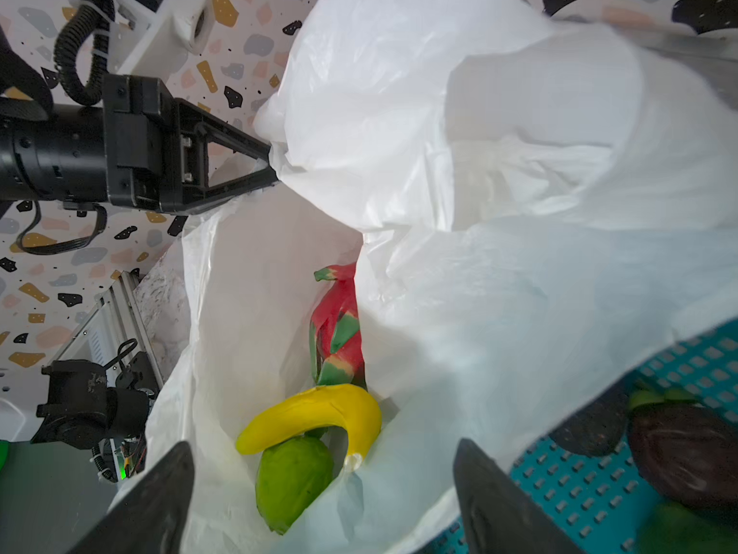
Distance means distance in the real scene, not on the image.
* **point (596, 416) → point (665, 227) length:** 19.4 centimeters
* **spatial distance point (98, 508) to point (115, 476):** 4.4 centimeters
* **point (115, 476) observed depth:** 43.7 centimeters
